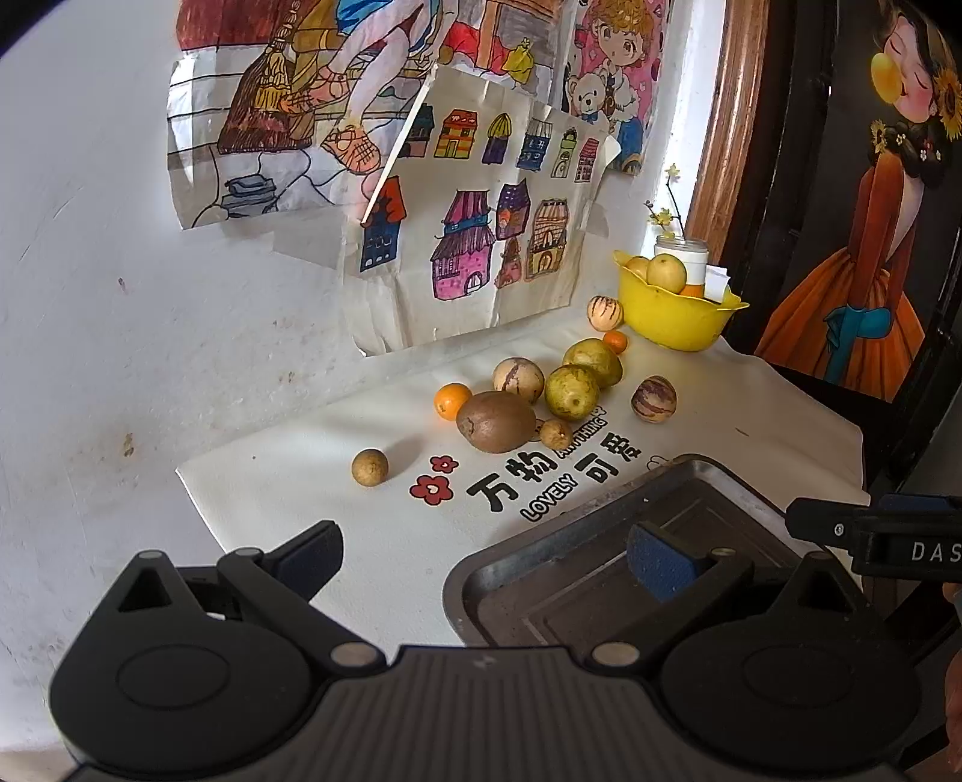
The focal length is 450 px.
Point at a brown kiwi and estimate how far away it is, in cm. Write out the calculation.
Position in the image: (495, 421)
Edges: (461, 433), (533, 409)
Size in pixels = sqrt((533 - 461)^2 + (433 - 409)^2) = 76 px
Physical size: about 6.3 cm
Distance = focal length * physical size / size in pixels = 450 * 6.3 / 76 = 37.3 cm
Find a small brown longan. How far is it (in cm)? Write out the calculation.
Position in the image: (368, 467)
Edges: (351, 468), (389, 468)
Size in pixels = 389 - 351 = 38 px
Physical size: about 2.8 cm
Distance = focal length * physical size / size in pixels = 450 * 2.8 / 38 = 33.2 cm
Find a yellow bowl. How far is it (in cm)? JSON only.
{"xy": [677, 313], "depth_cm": 55.9}
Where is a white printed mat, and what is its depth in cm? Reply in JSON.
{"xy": [289, 500], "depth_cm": 29.1}
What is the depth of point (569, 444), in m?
0.382
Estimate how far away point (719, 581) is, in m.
0.077
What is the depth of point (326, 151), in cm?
26.9
